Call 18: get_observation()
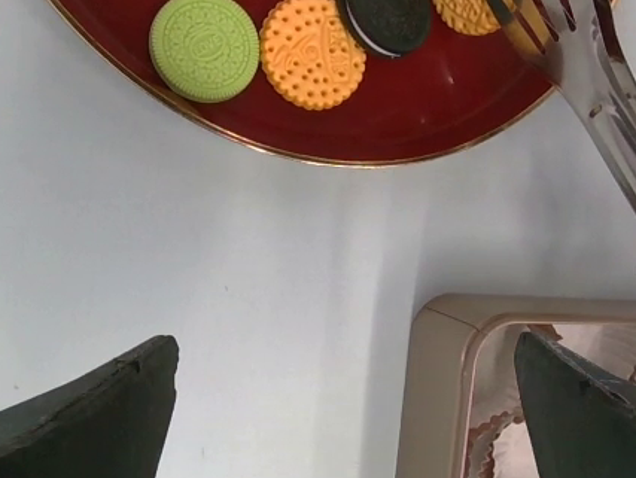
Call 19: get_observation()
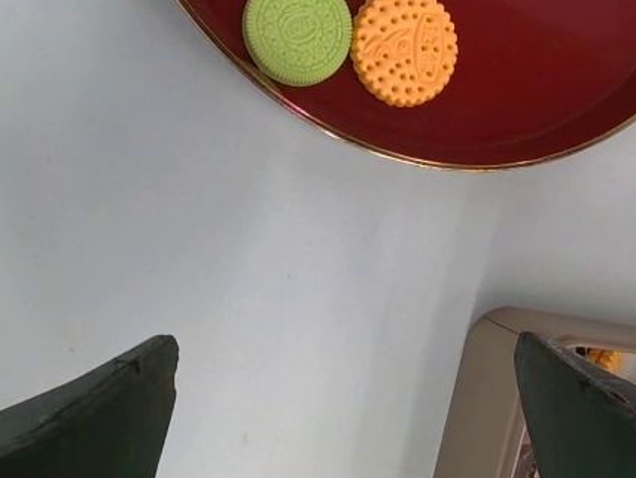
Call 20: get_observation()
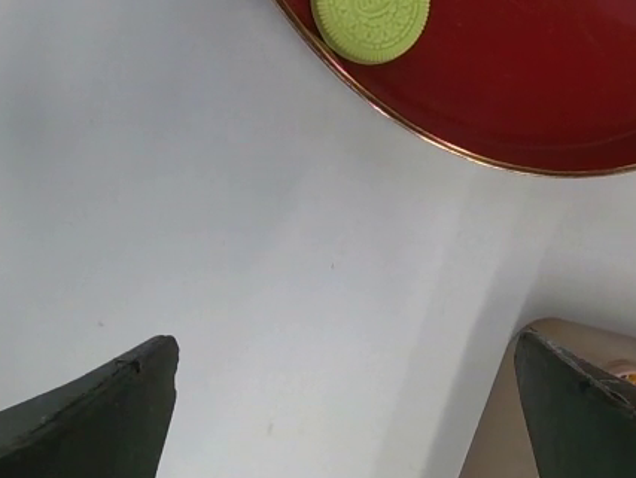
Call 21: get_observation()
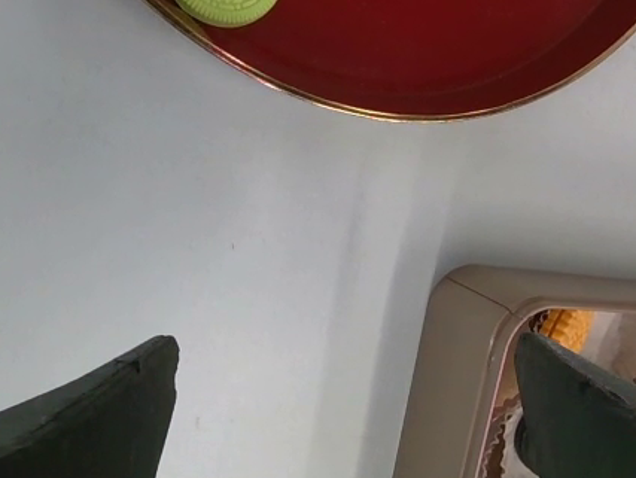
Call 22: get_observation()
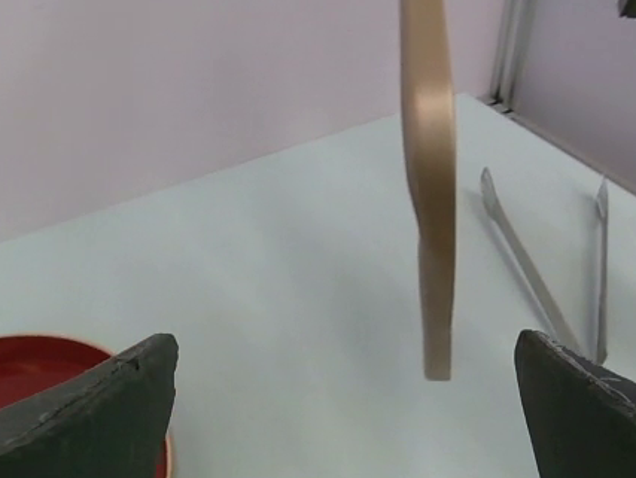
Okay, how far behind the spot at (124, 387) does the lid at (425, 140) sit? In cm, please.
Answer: Around 2.7 cm, I think.
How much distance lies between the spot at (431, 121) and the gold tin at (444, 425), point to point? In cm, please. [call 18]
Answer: About 14.2 cm.
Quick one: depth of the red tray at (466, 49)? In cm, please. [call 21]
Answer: Maybe 24.8 cm.
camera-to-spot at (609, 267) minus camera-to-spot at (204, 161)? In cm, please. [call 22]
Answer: About -14.3 cm.
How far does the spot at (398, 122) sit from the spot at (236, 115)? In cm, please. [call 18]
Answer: Around 7.6 cm.
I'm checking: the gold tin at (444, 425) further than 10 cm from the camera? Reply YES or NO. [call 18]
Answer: YES
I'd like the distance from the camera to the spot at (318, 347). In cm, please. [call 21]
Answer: It's roughly 25.9 cm from the lens.
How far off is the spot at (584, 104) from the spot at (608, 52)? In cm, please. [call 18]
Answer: Straight line: 2.3 cm.
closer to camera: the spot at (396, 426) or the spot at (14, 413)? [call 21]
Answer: The spot at (14, 413), I think.
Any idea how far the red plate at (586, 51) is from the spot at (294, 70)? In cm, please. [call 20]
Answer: About 12.5 cm, straight-line.
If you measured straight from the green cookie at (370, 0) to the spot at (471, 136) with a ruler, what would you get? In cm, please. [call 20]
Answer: Best guess: 6.5 cm.
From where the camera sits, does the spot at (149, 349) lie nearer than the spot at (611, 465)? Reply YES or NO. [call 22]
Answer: NO
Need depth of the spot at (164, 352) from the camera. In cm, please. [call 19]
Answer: Around 14.1 cm.
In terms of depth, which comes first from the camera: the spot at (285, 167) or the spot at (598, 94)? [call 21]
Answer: I'd say the spot at (285, 167).
